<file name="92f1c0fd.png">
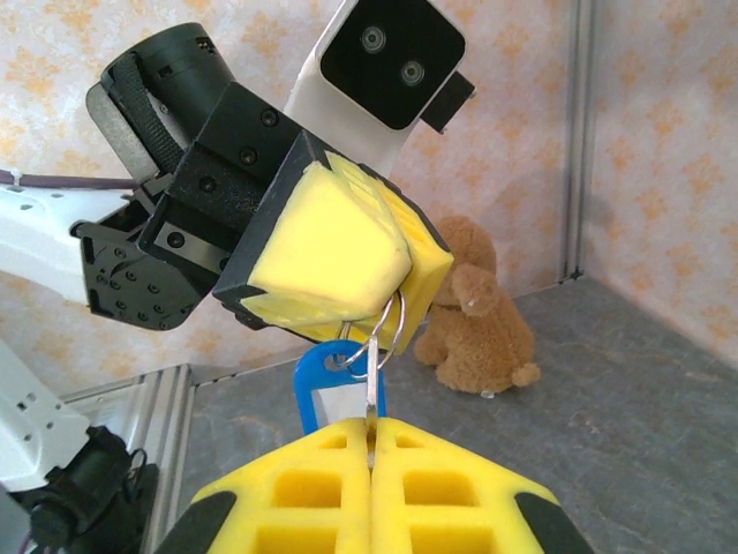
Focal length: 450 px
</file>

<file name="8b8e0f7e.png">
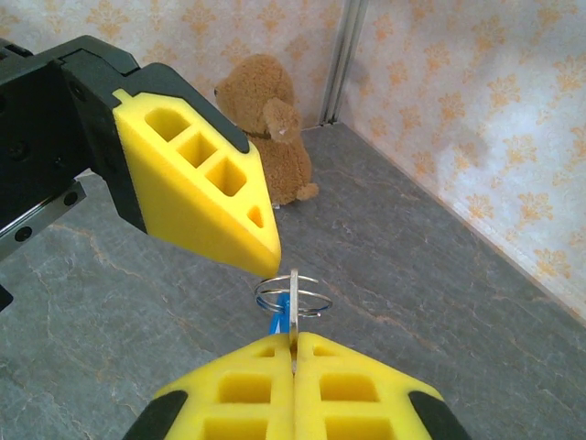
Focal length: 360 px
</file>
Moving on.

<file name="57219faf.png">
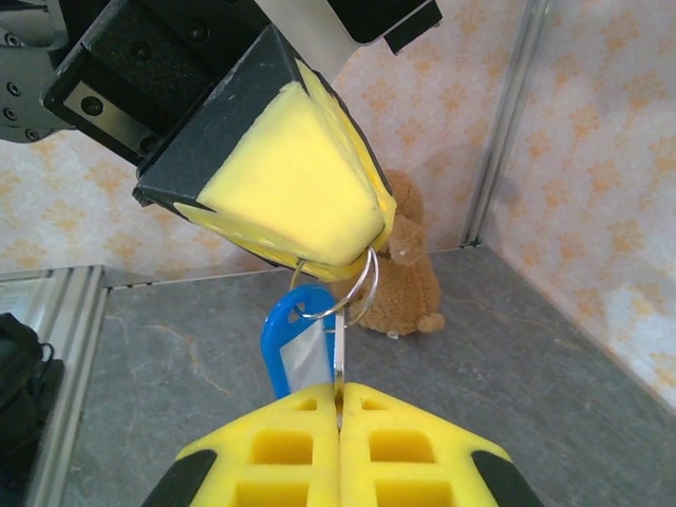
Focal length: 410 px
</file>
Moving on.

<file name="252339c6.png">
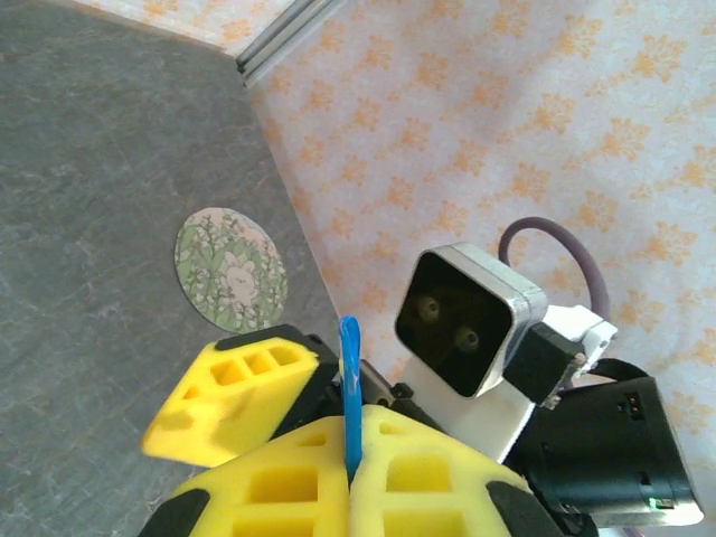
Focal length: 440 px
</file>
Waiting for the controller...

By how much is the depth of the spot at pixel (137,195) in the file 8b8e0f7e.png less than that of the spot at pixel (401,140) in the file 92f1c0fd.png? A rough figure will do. 5 centimeters.
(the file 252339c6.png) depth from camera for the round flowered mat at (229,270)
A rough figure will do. About 58 centimeters.
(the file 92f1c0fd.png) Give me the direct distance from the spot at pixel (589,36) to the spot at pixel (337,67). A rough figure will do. About 68 centimeters.
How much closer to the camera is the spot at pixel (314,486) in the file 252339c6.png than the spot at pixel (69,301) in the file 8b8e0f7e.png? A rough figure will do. 37 centimeters.
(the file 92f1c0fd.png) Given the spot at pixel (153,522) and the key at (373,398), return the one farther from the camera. The spot at pixel (153,522).
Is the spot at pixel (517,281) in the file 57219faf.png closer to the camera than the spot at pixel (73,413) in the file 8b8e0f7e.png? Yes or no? No.
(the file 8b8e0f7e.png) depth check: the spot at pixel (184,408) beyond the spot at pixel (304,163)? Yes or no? No.
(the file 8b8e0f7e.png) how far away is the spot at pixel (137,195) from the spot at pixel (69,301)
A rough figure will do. About 40 centimeters.
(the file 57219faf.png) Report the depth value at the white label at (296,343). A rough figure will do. About 10 centimeters.
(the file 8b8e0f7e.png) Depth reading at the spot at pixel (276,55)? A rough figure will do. About 74 centimeters.
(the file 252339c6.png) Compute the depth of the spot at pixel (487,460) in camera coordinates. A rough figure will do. About 7 centimeters.
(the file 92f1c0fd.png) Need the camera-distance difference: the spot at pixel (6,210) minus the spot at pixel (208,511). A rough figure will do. About 20 centimeters.
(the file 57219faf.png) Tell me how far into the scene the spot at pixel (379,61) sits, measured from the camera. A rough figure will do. About 65 centimeters.
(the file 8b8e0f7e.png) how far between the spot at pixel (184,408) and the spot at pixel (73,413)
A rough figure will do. About 40 centimeters.
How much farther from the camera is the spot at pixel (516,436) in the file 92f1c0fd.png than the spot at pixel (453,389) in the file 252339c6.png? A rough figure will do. 38 centimeters.
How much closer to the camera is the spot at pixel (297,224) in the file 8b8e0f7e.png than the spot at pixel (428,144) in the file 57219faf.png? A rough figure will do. 17 centimeters.
